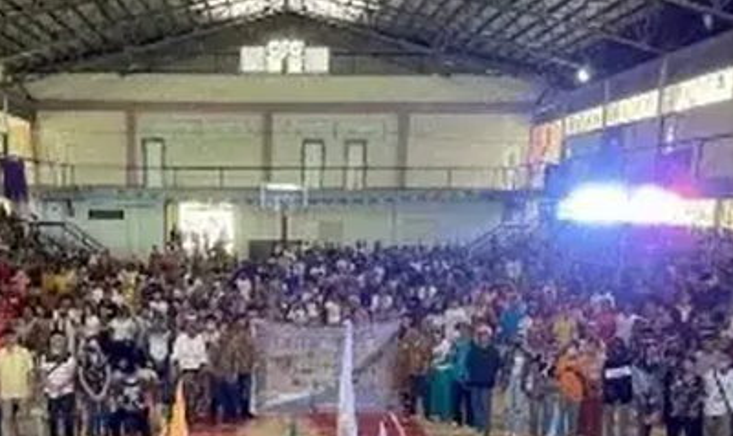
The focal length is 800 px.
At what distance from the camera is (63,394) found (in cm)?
878

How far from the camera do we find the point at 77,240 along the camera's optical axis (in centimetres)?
2889

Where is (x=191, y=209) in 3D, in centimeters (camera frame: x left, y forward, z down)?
(684, 3073, -32)

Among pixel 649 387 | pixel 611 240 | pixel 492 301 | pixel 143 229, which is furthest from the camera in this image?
pixel 143 229

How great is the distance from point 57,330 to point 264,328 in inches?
109

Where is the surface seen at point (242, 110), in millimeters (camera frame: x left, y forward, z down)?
(4776, 30708, -4029)

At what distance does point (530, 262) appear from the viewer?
22801 mm

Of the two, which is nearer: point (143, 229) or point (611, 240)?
point (611, 240)

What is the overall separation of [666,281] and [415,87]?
1739 centimetres

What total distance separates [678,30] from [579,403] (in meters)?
15.1

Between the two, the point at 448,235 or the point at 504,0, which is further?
the point at 448,235

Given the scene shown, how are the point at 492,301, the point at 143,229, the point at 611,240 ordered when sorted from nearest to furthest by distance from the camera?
the point at 492,301
the point at 611,240
the point at 143,229

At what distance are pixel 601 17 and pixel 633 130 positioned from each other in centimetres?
333

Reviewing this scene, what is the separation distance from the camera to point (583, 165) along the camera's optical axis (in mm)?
22184

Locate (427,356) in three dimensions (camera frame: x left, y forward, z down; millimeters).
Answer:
(-813, 10980, 1901)

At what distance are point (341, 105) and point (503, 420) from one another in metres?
21.8

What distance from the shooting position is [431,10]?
27.2m

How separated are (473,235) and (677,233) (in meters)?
13.4

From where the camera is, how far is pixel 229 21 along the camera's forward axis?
2992 cm

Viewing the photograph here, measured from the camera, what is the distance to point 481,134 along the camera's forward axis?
3236cm

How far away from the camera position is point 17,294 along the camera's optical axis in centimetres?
1359

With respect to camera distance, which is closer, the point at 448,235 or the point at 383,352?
the point at 383,352

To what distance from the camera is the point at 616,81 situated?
86.9 ft
